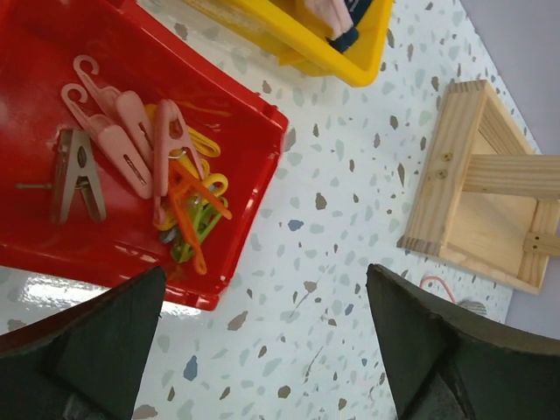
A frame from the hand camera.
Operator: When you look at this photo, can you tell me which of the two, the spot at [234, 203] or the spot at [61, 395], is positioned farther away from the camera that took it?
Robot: The spot at [234, 203]
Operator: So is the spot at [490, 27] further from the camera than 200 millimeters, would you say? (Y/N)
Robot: Y
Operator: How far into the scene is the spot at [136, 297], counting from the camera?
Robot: About 117 millimeters
